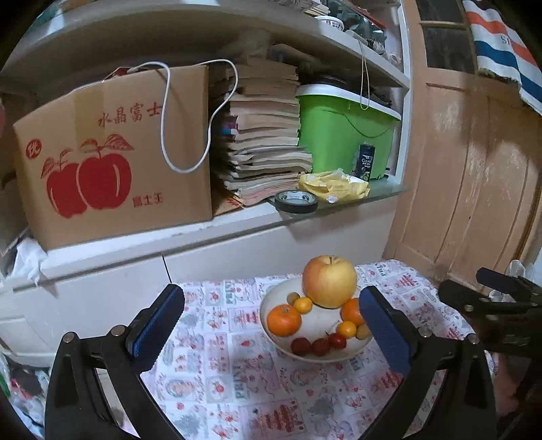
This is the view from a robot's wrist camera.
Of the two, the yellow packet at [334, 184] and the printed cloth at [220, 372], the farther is the yellow packet.
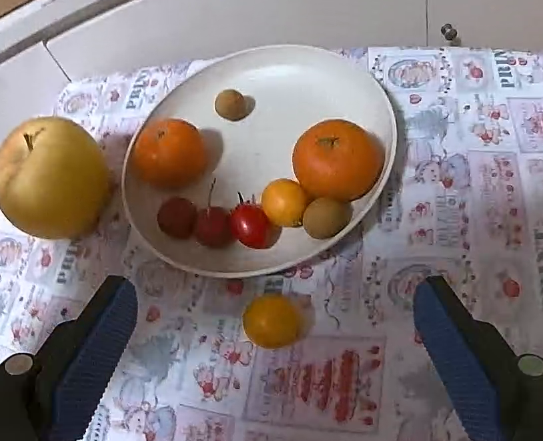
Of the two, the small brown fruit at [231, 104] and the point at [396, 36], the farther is the point at [396, 36].
